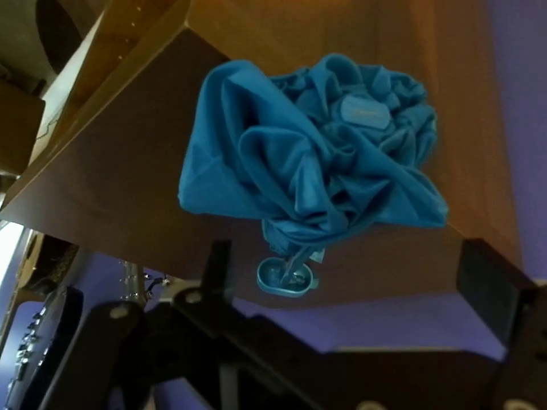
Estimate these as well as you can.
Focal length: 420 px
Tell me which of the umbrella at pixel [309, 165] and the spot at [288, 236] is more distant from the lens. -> That's the spot at [288, 236].
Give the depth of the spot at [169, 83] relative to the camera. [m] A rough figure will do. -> Close to 0.21 m.
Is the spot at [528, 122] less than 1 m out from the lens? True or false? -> True.
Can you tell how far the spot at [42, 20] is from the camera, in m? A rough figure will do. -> The spot at [42, 20] sits about 1.89 m away.
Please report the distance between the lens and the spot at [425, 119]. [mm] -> It's about 176 mm away.
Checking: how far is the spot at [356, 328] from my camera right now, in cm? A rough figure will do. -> I'd estimate 53 cm.
